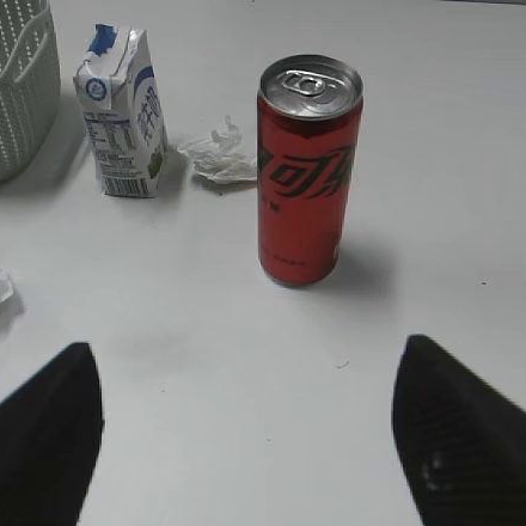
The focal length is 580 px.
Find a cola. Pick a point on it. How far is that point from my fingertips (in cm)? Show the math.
Where the fingertips would meet: pixel (251, 388), depth ≈ 12.1 cm
Cola: pixel (306, 170), depth ≈ 31.6 cm
Forward = object depth - fingertip depth = 31.6 - 12.1 = 19.5 cm
Right of the fingertips ≈ 2.8 cm
Down from the fingertips ≈ -7.7 cm
Straight-line distance = sqrt(forward^2 + right^2 + down^2) = sqrt(19.5^2 + 2.8^2 + (-7.7)^2) = 21.2 cm
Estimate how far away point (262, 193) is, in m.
0.353
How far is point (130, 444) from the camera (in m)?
0.335
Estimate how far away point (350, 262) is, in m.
0.414
